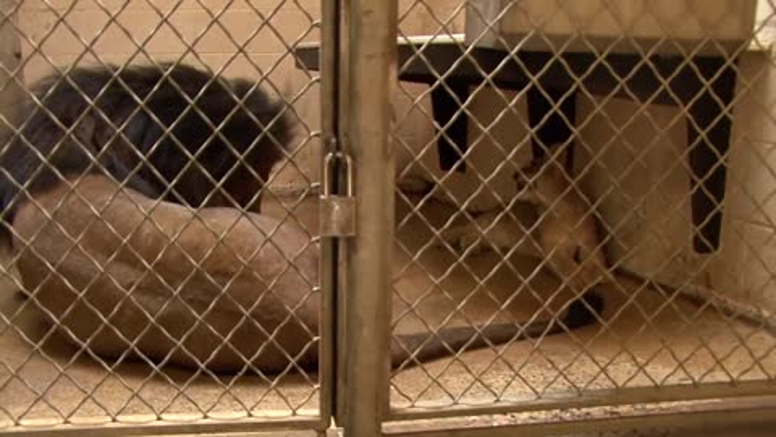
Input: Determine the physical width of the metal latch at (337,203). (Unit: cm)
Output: ~3.9 centimeters
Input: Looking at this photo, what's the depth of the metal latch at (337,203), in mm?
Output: ~1345 millimeters
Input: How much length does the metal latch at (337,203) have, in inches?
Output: ~3.7 inches
